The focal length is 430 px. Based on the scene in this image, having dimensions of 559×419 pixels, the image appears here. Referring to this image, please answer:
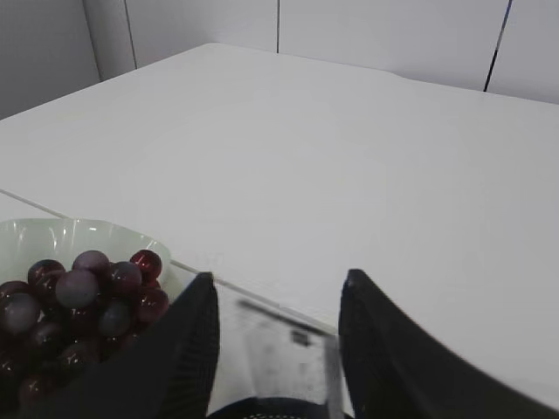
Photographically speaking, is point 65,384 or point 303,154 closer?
point 65,384

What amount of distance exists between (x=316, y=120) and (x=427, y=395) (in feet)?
1.820

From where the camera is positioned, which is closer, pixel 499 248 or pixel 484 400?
pixel 484 400

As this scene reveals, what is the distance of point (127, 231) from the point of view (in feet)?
1.036

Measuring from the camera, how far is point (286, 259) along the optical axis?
0.362m

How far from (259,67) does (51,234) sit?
1.839 ft

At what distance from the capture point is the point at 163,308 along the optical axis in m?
0.232

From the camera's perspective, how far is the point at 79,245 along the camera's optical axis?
322 millimetres

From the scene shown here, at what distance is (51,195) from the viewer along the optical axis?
0.446m

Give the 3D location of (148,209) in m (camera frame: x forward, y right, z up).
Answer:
(0.425, -0.132, -0.016)

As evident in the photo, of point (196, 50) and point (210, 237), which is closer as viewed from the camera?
point (210, 237)

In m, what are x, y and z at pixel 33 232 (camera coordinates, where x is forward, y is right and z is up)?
(0.321, -0.184, -0.029)

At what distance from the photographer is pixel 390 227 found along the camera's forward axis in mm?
401

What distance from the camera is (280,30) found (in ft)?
2.778

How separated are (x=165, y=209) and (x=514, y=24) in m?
0.590

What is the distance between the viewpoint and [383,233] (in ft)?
1.290

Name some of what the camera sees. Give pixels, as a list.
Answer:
- clear ruler (288, 350)

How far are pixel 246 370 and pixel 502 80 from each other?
2.113ft
